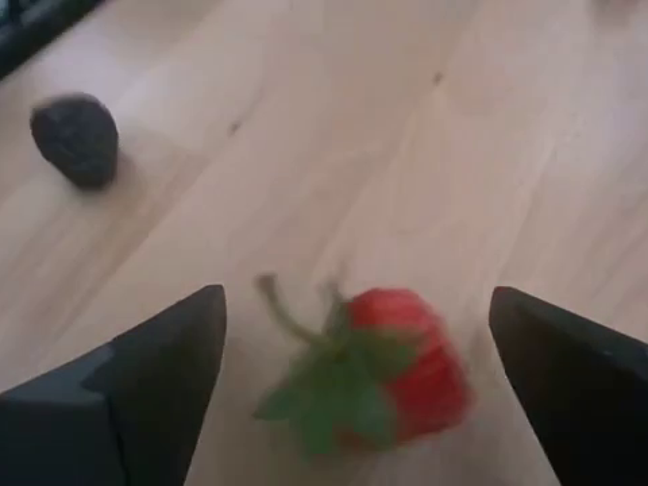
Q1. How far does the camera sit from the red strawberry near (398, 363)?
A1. approx. 9.0 centimeters

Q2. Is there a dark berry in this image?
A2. yes

